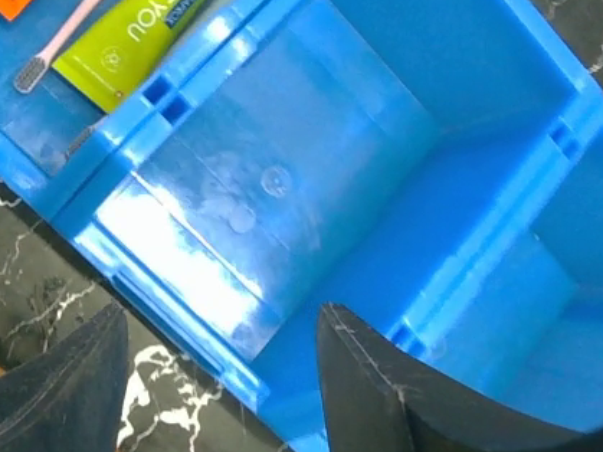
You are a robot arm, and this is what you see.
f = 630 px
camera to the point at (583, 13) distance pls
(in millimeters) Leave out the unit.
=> 489
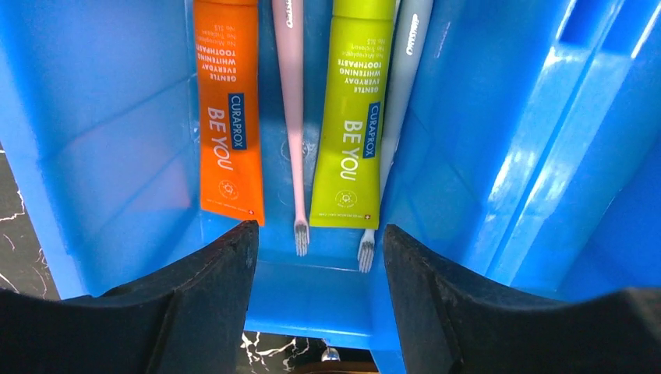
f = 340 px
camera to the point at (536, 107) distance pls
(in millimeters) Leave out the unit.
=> 85
